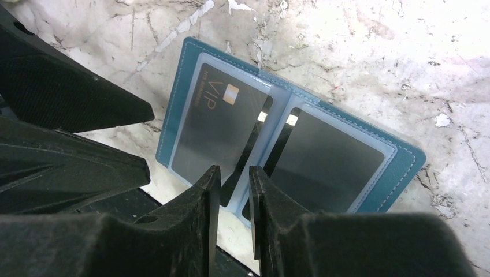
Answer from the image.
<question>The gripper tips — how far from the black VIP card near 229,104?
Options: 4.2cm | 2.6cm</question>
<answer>4.2cm</answer>
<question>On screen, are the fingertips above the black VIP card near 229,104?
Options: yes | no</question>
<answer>no</answer>
